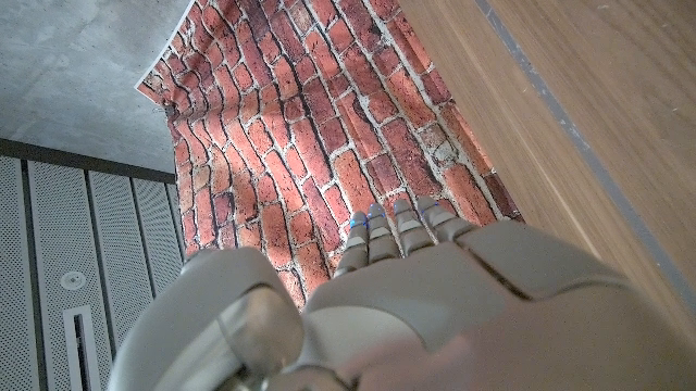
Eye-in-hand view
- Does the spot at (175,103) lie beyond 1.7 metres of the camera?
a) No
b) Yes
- a
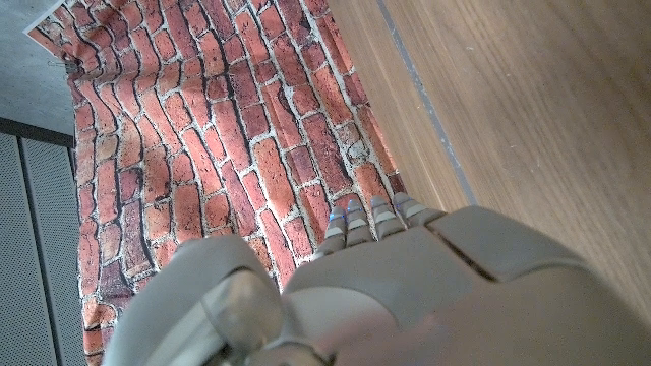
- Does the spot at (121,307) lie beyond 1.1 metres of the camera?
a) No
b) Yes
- a
